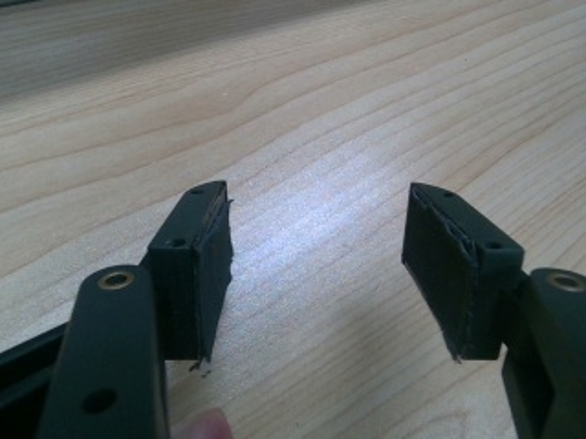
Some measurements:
<question>Along the viewing direction, how far away is the point at (x=350, y=90) (mm)? Just the number.</question>
<answer>163</answer>
<question>Along the viewing direction, how far away is the point at (x=293, y=355) (mm)? Just the number.</question>
<answer>109</answer>
<question>Along the viewing direction, how far away is the point at (x=308, y=94) (mm)? Just the number.</question>
<answer>157</answer>
<question>Along the viewing direction, how far away is the point at (x=473, y=244) (mm)? Just the number.</question>
<answer>74</answer>
